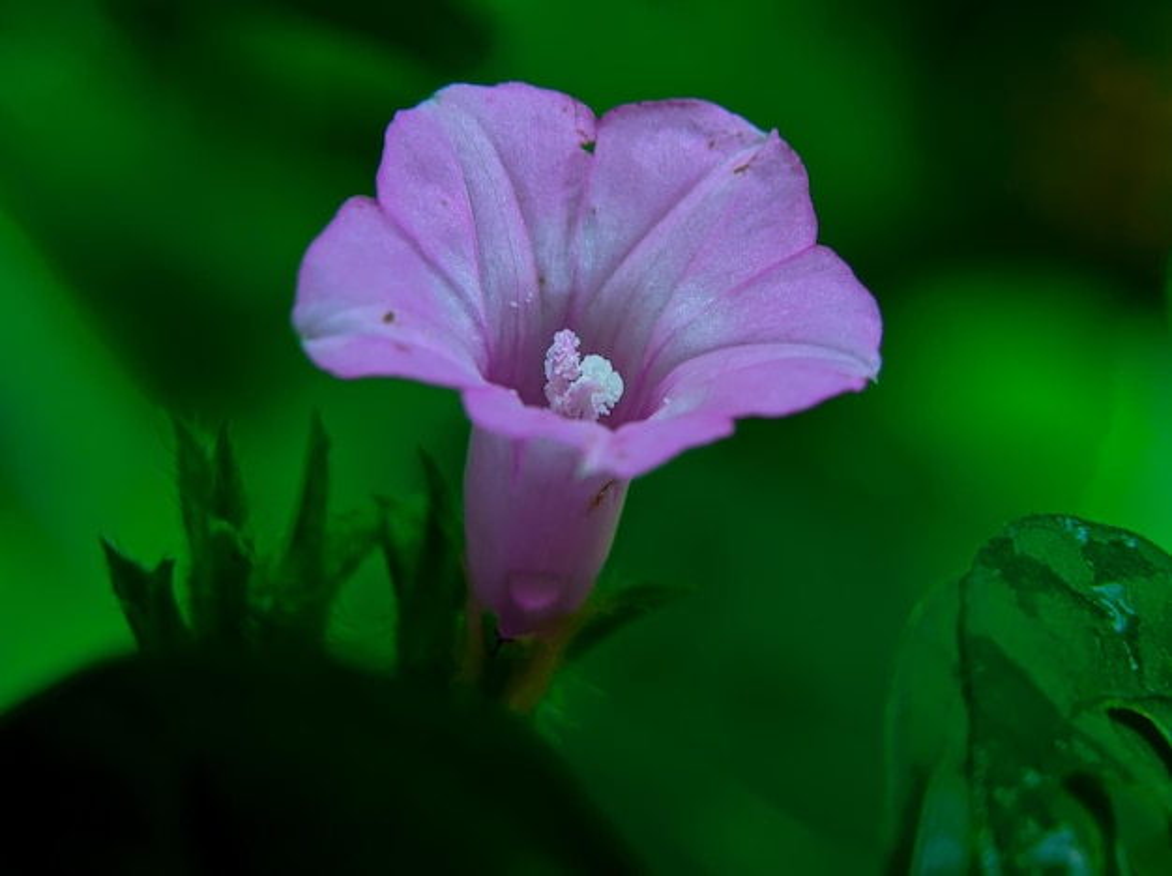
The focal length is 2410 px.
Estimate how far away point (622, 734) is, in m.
0.10
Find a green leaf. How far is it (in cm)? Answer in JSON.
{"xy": [427, 579], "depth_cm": 7.4}
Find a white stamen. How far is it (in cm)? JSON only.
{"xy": [579, 380], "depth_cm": 7.9}
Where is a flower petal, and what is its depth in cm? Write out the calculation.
Position in the image: (495, 210)
Edge pixels: (472, 87), (528, 401)
Span in pixels = sqrt((528 - 472)^2 + (401 - 87)^2) = 319 px
True span: about 1.0 cm
Distance = focal length * true span / span in pixels = 2410 * 1.0 / 319 = 7.6 cm
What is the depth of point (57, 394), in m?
0.10
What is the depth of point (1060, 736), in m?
0.07
